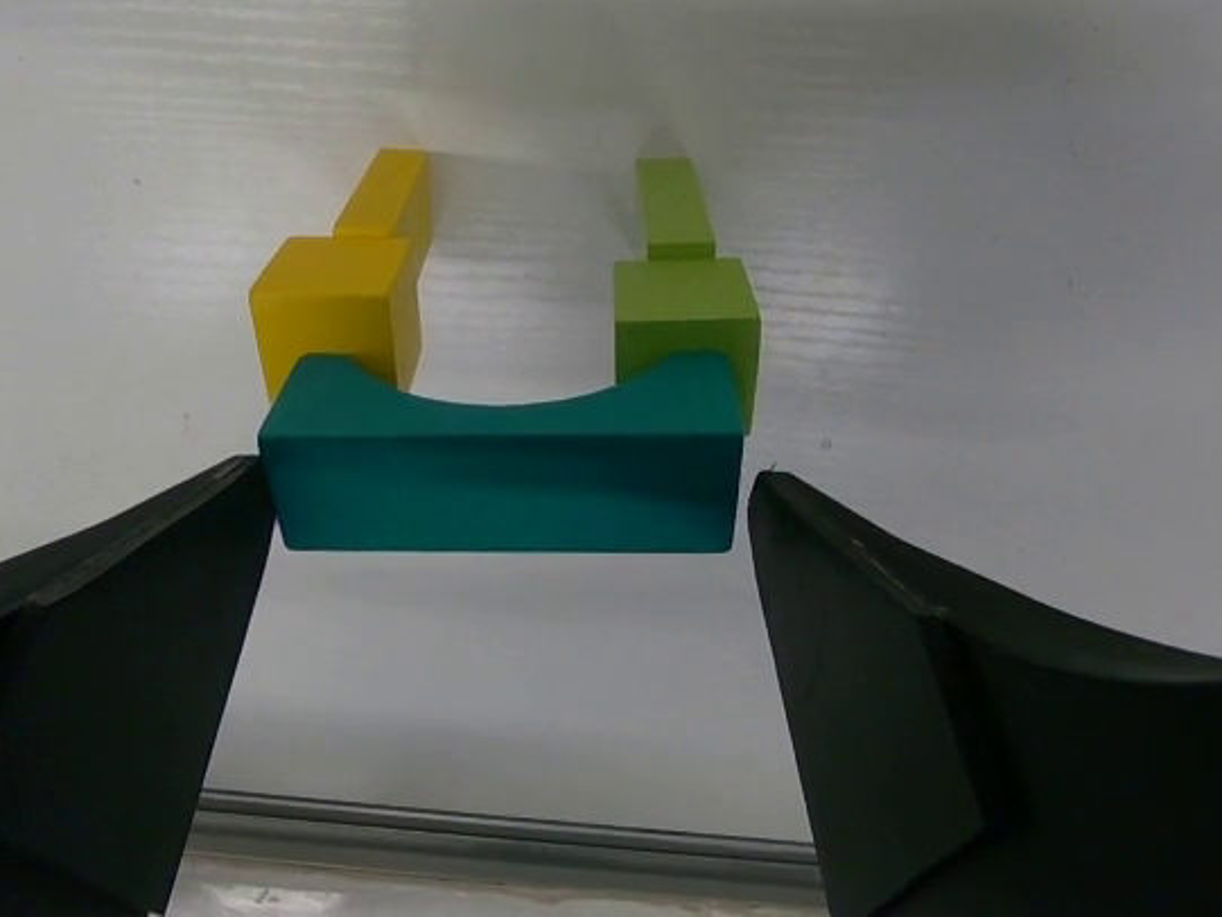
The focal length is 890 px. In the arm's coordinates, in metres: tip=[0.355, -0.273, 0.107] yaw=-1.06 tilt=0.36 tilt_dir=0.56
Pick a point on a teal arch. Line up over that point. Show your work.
Teal arch: at (624, 466)
Spot straight below the gripper: (506, 482)
Error right in the image ≈ 0.019 m
Error up in the image ≈ 0.010 m
Image right, in the arm's axes = (cos(yaw), sin(yaw)) = (cos(-1.06), sin(-1.06)) = (0.489, -0.872)
Image up, in the arm's axes = (-sin(yaw), cos(yaw)) = (0.872, 0.489)
Move = error right · image right + error up · image up = 0.019 · (0.489, -0.872) + 0.010 · (0.872, 0.489) = (0.018, -0.012) m
Goal = tip + move = (0.355, -0.273) + (0.018, -0.012) = (0.373, -0.285) m
Distance to move = √(0.018² + (-0.012)²) = 0.022 m
Lined up to begin with (within 0.02 m)? 0.022 ≥ 0.02, so no
